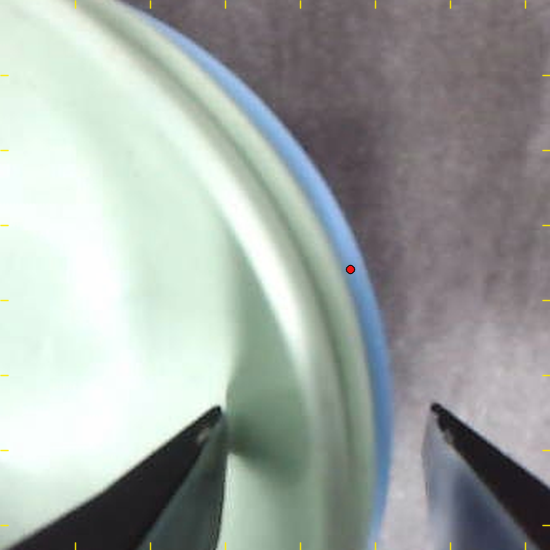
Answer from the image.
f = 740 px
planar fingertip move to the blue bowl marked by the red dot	0.3 cm to the right, 3.4 cm up
